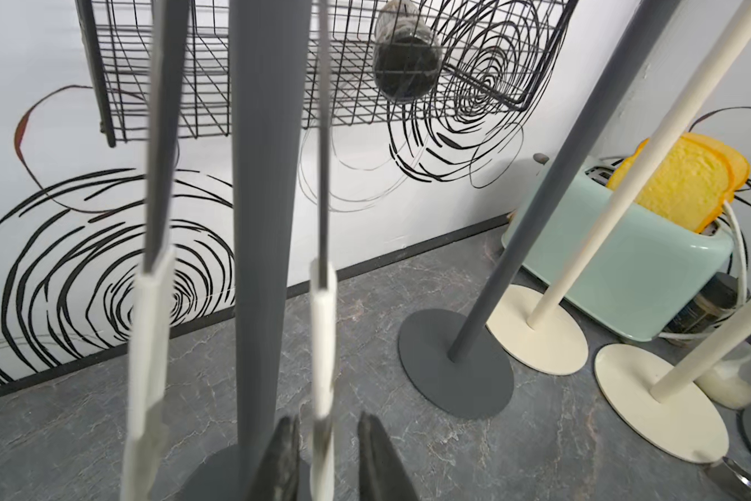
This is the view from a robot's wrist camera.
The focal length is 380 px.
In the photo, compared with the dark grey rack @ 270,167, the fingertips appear lower.
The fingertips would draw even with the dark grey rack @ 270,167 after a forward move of 3.8 centimetres.
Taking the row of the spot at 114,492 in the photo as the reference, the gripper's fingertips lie above it.
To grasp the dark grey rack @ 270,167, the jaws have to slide left.
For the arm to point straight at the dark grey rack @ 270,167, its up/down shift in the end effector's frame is 5.2 centimetres up.
